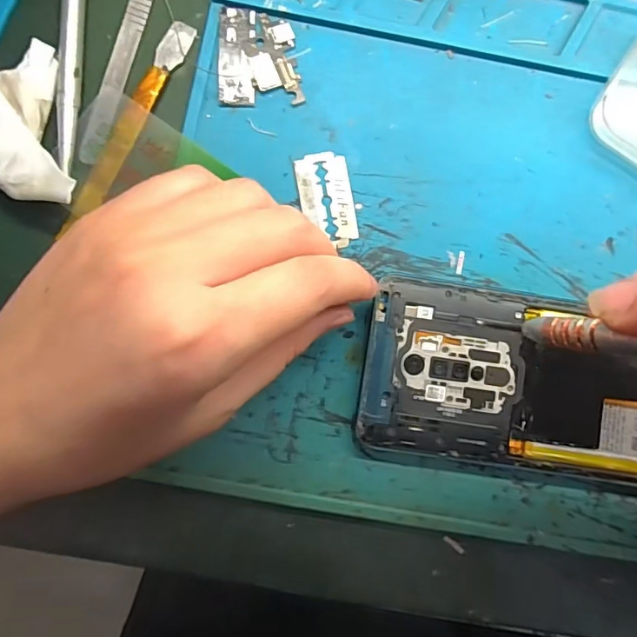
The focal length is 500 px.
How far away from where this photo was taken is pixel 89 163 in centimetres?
21.7

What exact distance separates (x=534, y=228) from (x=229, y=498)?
0.573ft

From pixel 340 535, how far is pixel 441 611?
0.170ft

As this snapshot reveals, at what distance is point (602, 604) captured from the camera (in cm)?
21.7

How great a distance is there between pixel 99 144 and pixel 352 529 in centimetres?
19.4

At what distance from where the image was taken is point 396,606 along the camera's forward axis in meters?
0.218

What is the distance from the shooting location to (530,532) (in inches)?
8.42

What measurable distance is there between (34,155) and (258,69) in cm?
9.7

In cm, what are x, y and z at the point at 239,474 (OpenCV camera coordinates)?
(-3.2, 6.3, 21.7)

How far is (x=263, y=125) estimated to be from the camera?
0.215 meters

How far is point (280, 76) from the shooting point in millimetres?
212

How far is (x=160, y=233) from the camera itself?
0.499ft

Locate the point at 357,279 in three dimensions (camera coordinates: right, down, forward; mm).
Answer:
(14, -14, 173)

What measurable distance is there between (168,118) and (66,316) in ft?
0.356

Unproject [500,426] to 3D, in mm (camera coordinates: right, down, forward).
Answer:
(76, 44, 206)

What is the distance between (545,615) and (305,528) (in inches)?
4.24

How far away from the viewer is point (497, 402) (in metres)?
0.206

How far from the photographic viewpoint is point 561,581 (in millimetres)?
215
